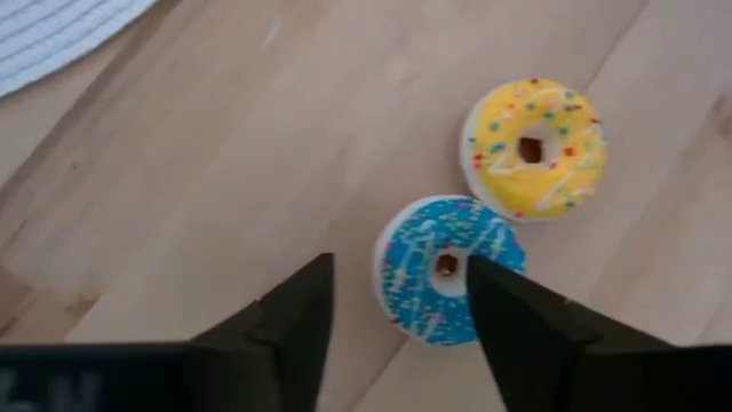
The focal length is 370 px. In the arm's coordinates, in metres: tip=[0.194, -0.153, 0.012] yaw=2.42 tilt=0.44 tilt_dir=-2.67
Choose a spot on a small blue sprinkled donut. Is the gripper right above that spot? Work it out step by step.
Small blue sprinkled donut: at (446, 228)
Going straight down, the gripper lands at: (402, 273)
Offset right in the image ≈ 0.012 m
Offset up in the image ≈ 0.013 m
Image right, in the arm's axes = (cos(yaw), sin(yaw)) = (cos(2.42), sin(2.42)) = (-0.751, 0.661)
Image up, in the arm's axes = (-sin(yaw), cos(yaw)) = (-0.661, -0.751)
Move = offset right × image right + offset up × image up = 0.012 × (-0.751, 0.661) + 0.013 × (-0.661, -0.751) = (-0.018, -0.002) m
New position = tip + move = (0.194, -0.153) + (-0.018, -0.002) = (0.176, -0.155) m
Distance to move = √((-0.018)² + (-0.002)²) = 0.018 m
Lined up (within 0.02 m)? 0.018 < 0.02, so yes
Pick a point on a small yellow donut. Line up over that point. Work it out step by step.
Small yellow donut: at (532, 142)
Going straight down, the gripper lands at: (402, 273)
Offset right in the image ≈ 0.047 m
Offset up in the image ≈ 0.042 m
Image right, in the arm's axes = (cos(yaw), sin(yaw)) = (cos(2.42), sin(2.42)) = (-0.751, 0.661)
Image up, in the arm's axes = (-sin(yaw), cos(yaw)) = (-0.661, -0.751)
Move = offset right × image right + offset up × image up = 0.047 × (-0.751, 0.661) + 0.042 × (-0.661, -0.751) = (-0.063, 0.000) m
New position = tip + move = (0.194, -0.153) + (-0.063, 0.000) = (0.131, -0.153) m
Distance to move = √((-0.063)² + 0.000²) = 0.063 m
Already lined up (within 0.02 m)? 0.063 ≥ 0.02, so no
